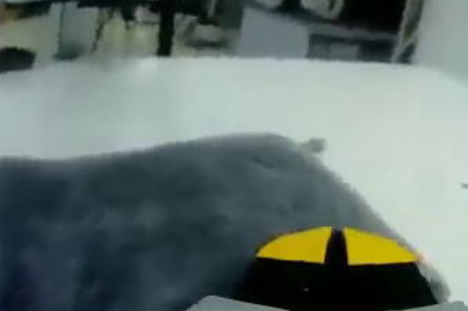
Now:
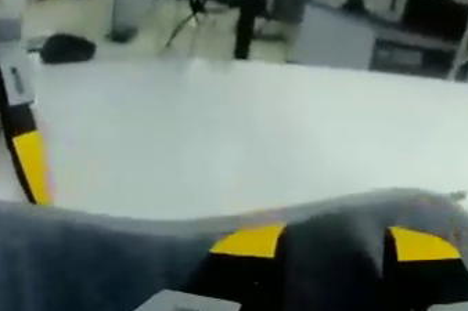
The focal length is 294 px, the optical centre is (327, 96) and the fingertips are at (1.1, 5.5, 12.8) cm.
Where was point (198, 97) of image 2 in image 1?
[126, 94]
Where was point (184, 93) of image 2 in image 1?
[114, 91]
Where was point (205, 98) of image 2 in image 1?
[132, 94]
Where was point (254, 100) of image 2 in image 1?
[175, 92]
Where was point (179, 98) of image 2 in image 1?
[109, 96]
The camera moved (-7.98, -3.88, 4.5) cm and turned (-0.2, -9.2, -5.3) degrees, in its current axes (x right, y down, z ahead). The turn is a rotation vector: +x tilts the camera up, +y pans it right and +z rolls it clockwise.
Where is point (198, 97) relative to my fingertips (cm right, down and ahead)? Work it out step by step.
In image 1: (126, 94)
Lens distortion: too large to triangulate
Depth: about 30.6 cm
Right of the camera: about -14.4 cm
Down from the camera: about 0.1 cm
Offset = (right, down, depth) - fingertips = (-14.4, 0.1, 30.6) - (1.1, 5.5, 12.8) = (-15.5, -5.4, 17.8) cm
Is that point where the fingertips would close? no
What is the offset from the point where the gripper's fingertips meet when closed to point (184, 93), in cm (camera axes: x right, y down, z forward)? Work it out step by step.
In image 1: (114, 91)
Lens distortion: too large to triangulate
Depth: about 30.5 cm
Right of the camera: about -16.1 cm
Down from the camera: about -0.4 cm
Offset = (right, down, depth) - fingertips = (-16.1, -0.4, 30.5) - (1.1, 5.5, 12.8) = (-17.2, -5.9, 17.7) cm
Is that point where the fingertips would close? no
